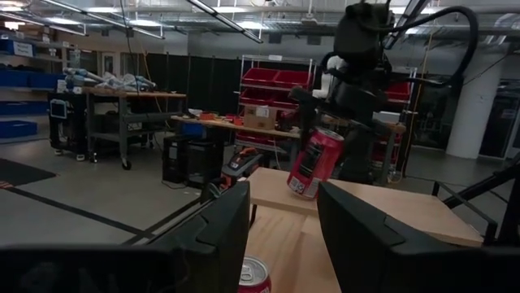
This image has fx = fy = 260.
(1) how long is the red can near 313,168
Report lengths in cm. Number only.
Solution: 13.1
(2) What's the minimum gripper opening that fits around the red can near 313,168? Report lengths in cm. Number only.
Solution: 6.2
(3) How far does the camera sit from the red can near 313,168? Report lengths in cm. Number only.
Solution: 45.7
